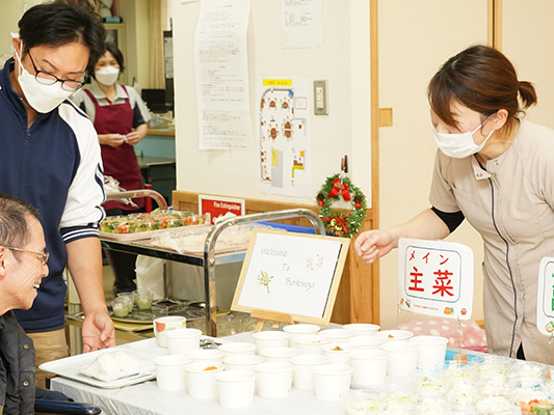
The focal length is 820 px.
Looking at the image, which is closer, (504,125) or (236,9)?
(504,125)

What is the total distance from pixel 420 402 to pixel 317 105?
8.00ft

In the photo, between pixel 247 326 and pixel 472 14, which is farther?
pixel 472 14

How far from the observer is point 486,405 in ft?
6.32

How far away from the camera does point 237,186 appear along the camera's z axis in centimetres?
471

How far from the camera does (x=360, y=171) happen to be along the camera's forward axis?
418 centimetres

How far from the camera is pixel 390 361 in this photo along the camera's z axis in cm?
230

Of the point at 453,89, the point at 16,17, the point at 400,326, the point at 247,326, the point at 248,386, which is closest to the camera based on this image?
the point at 248,386

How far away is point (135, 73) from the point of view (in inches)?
423

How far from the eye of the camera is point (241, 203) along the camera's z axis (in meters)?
4.65

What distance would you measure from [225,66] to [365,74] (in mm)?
896

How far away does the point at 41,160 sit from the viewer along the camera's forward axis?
263cm

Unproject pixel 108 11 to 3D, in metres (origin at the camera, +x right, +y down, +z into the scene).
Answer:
(-2.19, -2.55, 10.54)

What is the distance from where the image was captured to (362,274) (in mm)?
4223

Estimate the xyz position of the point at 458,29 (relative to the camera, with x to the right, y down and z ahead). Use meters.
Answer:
(1.01, -0.99, 4.57)

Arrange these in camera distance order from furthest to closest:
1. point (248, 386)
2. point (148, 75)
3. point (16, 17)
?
point (148, 75)
point (16, 17)
point (248, 386)

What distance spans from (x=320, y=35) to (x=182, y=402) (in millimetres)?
2494

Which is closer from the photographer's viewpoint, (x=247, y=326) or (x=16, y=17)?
(x=247, y=326)

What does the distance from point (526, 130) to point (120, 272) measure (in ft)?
9.82

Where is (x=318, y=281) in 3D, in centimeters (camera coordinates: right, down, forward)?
(14, 25, 270)

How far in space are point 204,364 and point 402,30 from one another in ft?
8.51

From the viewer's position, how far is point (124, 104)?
6.21 m

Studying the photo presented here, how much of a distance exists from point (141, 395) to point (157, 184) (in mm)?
6091
